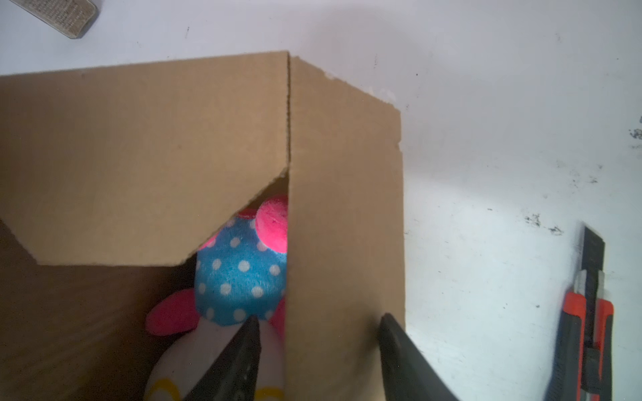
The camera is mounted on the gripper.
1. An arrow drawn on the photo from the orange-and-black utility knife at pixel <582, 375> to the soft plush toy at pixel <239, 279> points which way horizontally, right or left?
left
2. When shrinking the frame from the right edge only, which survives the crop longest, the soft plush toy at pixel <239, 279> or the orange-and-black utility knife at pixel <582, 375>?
the soft plush toy
